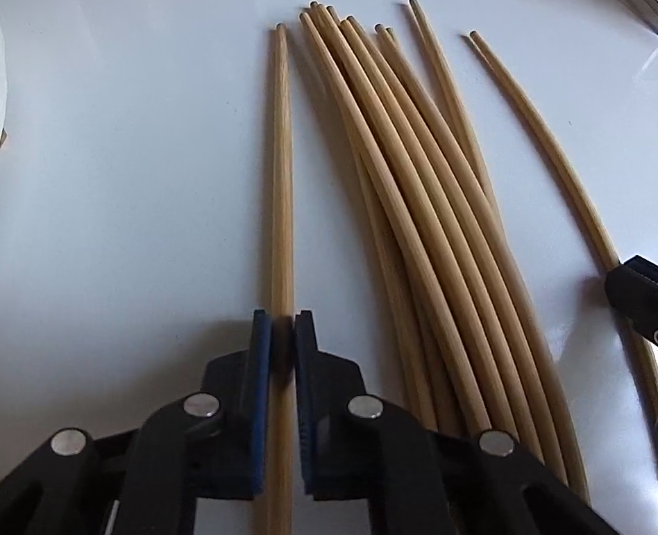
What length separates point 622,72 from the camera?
206 mm

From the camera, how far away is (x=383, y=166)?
0.144 m

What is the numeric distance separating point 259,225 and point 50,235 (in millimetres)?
78

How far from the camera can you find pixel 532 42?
0.651 ft

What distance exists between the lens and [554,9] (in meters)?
0.218

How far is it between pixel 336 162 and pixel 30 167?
0.125 metres

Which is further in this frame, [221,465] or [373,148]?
[373,148]

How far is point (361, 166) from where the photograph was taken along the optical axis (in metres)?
0.151

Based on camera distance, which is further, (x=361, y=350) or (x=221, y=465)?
(x=361, y=350)

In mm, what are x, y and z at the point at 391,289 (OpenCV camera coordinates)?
(20, 7, 137)

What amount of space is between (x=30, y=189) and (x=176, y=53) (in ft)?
0.291

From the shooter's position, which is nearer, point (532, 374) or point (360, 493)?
point (360, 493)

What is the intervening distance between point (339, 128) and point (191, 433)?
0.413 feet

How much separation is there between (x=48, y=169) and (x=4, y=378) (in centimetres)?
8.3

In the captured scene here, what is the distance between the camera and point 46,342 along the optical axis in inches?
4.66

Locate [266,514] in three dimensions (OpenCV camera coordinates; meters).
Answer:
(-0.017, 0.075, 0.112)

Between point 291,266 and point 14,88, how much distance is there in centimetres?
16.0

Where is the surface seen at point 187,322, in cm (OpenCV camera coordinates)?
(-4.4, 1.8, 12.9)

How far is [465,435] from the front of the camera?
0.398 ft

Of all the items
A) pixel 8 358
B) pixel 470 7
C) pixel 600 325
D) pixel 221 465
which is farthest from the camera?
pixel 470 7

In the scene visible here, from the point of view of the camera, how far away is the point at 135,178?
5.59 inches

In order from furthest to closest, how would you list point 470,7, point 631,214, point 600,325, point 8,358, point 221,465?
point 470,7 > point 631,214 > point 600,325 > point 8,358 > point 221,465

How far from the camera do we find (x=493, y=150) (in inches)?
6.56
